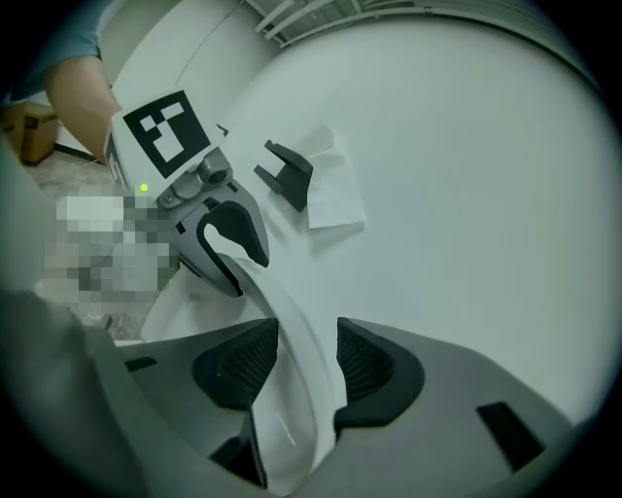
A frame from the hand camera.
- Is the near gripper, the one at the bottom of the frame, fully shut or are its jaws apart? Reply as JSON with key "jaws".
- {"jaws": "apart"}
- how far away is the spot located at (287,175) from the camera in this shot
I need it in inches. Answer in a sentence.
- The spot located at (287,175) sits about 15.4 in away.
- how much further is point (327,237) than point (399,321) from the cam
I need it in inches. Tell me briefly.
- Something like 4.0 in.
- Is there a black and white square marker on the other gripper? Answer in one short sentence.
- Yes, there's a black and white square marker on top of it.
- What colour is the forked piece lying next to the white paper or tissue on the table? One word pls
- Black
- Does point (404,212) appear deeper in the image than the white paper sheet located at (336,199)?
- no
